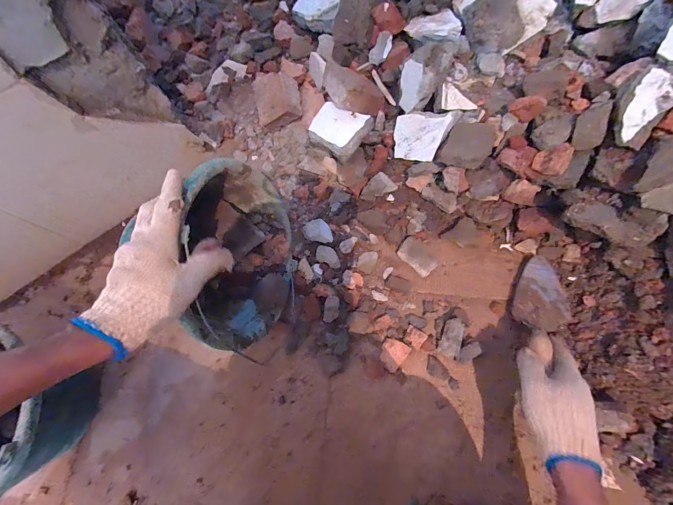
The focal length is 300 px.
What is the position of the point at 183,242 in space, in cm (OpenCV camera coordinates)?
(-17.1, -1.1, 33.9)

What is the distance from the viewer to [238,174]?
1.506ft

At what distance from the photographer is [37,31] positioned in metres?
0.348

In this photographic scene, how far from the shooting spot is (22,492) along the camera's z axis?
1.537ft

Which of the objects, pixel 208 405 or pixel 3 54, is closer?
pixel 3 54

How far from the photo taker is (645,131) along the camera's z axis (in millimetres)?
417

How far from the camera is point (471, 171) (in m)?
0.507

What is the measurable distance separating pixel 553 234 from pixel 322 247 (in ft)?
1.407

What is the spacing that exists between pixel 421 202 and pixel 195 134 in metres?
0.461

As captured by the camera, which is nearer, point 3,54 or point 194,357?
point 3,54

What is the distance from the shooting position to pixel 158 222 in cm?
31.9

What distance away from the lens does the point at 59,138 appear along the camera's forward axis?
440 millimetres

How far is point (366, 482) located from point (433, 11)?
826 mm

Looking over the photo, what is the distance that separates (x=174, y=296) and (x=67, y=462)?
1.437 ft

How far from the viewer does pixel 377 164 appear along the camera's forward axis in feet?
1.987

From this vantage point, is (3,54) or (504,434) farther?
(504,434)

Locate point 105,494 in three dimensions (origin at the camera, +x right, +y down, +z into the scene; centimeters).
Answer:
(-36.2, 37.8, 47.5)

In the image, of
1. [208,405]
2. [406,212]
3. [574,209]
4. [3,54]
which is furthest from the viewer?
[406,212]

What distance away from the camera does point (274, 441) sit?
19.82 inches

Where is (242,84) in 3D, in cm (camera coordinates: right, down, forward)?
(-21.4, -38.0, 68.9)

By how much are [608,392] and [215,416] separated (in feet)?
2.091

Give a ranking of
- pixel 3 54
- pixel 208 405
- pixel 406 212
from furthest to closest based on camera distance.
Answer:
1. pixel 406 212
2. pixel 208 405
3. pixel 3 54

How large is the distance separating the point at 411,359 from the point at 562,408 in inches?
8.81
